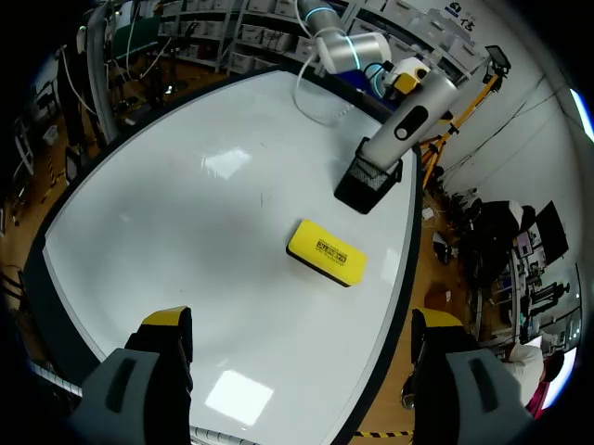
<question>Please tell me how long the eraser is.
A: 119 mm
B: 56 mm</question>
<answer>A</answer>
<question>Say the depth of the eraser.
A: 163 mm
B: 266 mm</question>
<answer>B</answer>
